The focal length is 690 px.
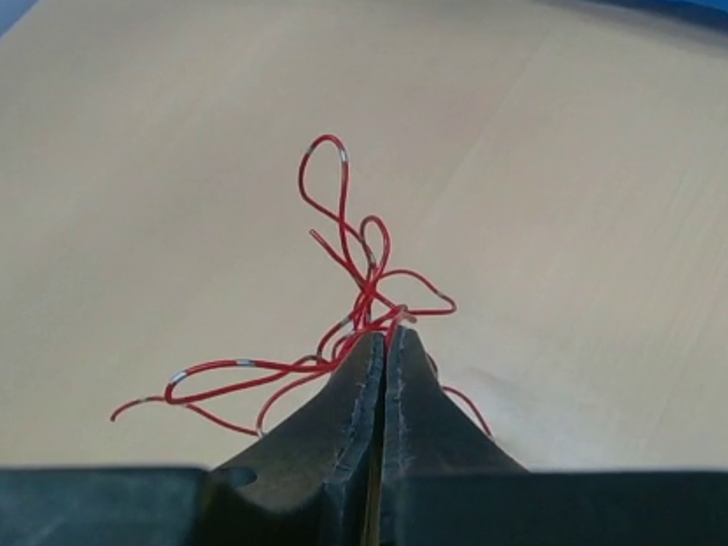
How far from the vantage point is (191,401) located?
33.3 cm

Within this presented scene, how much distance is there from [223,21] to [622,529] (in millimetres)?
522

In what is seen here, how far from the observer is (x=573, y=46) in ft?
1.17

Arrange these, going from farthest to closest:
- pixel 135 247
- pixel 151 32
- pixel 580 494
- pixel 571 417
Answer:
pixel 151 32
pixel 135 247
pixel 571 417
pixel 580 494

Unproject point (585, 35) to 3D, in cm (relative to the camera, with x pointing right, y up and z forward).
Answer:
(11.8, 12.7, 35.8)

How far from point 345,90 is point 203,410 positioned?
0.20 metres

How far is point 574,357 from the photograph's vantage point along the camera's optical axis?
27.0 cm

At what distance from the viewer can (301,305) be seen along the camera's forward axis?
0.34 metres

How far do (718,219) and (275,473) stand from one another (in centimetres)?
25.6

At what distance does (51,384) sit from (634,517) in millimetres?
389

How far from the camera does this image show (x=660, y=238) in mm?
281

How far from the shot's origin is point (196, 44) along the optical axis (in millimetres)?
499

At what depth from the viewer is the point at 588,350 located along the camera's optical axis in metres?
0.27

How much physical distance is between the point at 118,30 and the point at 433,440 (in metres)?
0.55

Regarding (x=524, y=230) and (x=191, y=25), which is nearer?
(x=524, y=230)

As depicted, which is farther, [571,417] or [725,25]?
[725,25]

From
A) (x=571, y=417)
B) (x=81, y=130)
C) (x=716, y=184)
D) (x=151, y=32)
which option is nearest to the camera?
(x=571, y=417)

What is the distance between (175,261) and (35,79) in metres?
0.28

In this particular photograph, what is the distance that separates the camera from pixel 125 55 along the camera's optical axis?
52.9cm

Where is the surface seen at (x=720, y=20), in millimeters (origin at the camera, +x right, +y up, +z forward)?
(178, 126, 328)

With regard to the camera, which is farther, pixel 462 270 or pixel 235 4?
pixel 235 4

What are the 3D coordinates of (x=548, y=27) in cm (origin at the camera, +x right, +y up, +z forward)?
(10.2, 13.6, 37.2)

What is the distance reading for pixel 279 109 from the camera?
0.42 metres
